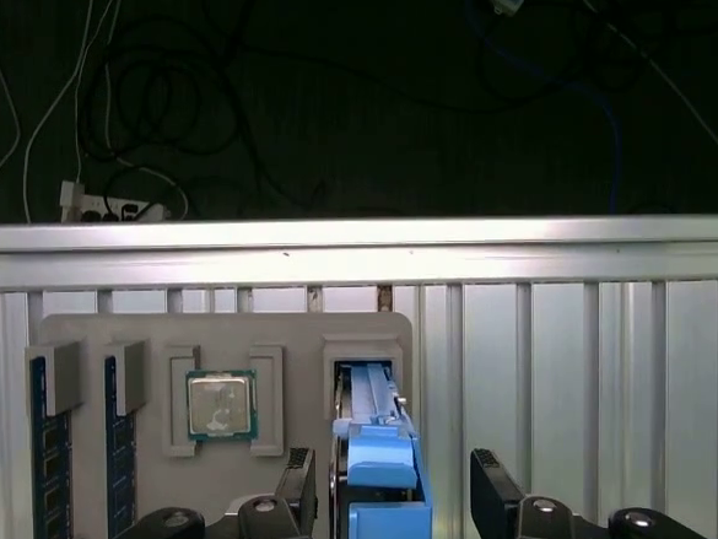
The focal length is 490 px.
Verify: the disk at [379, 506] has smaller depth from the camera than the grey parts tray at [220, 339]. Return a boolean.
true
Camera-to-processor chip at [222, 405] range? Tell me briefly.
It's about 25.5 centimetres away.
Tell me how far it is between the surface at [232, 37] and the surface at [95, 476]. Tell me briefly.
Estimated: 106.4 centimetres.
